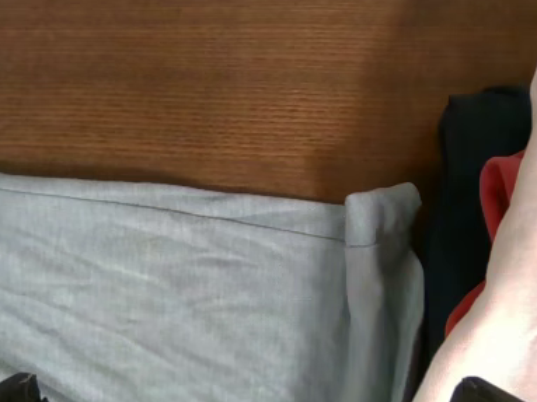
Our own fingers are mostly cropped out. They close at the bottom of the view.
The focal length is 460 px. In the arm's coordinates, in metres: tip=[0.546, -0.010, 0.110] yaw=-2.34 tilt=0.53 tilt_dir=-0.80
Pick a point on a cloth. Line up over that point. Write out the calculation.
Cloth: at (208, 313)
Spot straight below the gripper: (242, 333)
Error right in the picture ≈ -0.016 m
Error up in the picture ≈ 0.009 m
Picture right, in the arm's axes = (cos(yaw), sin(yaw)) = (cos(-2.34), sin(-2.34)) = (-0.696, -0.718)
Picture up, in the arm's axes = (-sin(yaw), cos(yaw)) = (0.718, -0.696)
Move = error right × picture right + error up × picture up = -0.016 × (-0.696, -0.718) + 0.009 × (0.718, -0.696) = (0.018, 0.005) m
Goal = tip + move = (0.546, -0.010) + (0.018, 0.005) = (0.564, -0.005) m
Distance to move = √(0.018² + 0.005²) = 0.019 m
Already lined up (within 0.02 m)? 0.019 < 0.02, so yes
